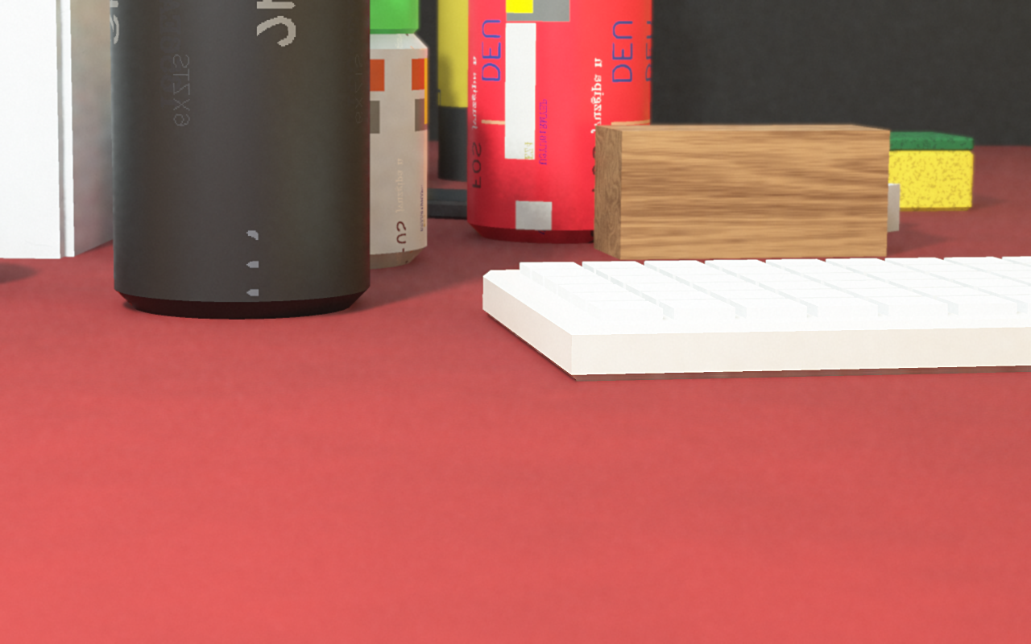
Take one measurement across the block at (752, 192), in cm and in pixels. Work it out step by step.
Real span ≈ 11.1 cm
Edges: (594, 192), (888, 192)
Span in the image = 888 - 594 = 294 px
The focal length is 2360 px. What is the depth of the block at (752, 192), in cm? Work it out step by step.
Depth = focal length × real span / span in the image = 2360 × 11.1 / 294 = 89.1 cm
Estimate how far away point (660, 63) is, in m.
1.64
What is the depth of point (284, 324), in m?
0.69
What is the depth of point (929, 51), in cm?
164.1
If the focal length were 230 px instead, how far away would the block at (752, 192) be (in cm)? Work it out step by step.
Depth = focal length × real span / span in the image = 230 × 11.1 / 294 = 8.7 cm
